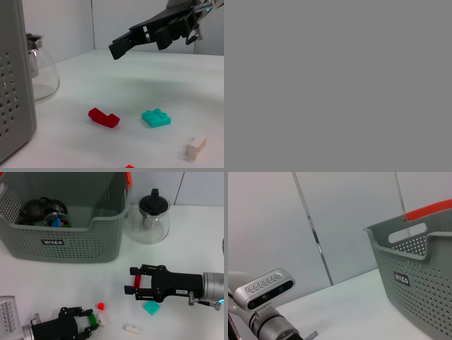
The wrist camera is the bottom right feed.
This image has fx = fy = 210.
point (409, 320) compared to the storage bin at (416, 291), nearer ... The storage bin at (416, 291)
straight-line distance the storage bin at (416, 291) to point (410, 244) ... 0.249 m
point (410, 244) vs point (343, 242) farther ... Point (343, 242)
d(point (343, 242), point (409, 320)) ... 0.421 m
